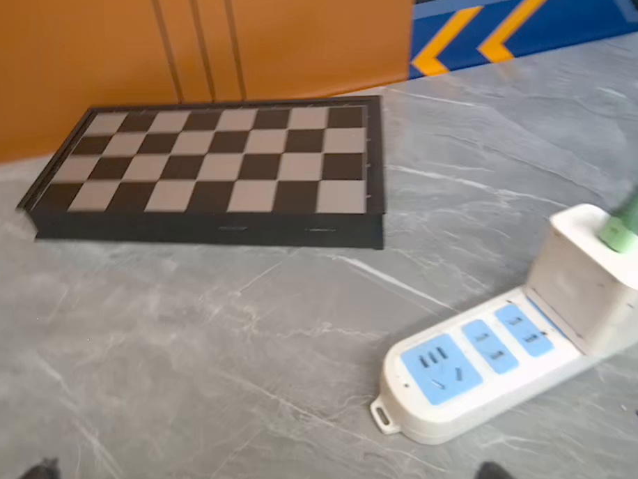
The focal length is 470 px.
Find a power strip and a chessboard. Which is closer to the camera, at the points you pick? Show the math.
Power strip: at (493, 355), depth: about 26.8 cm
Chessboard: at (242, 172), depth: about 40.1 cm
Compare the depths: 26.8 < 40.1
Answer: power strip
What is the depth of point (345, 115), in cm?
44.1
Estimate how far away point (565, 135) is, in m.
0.439
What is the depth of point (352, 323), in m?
0.329
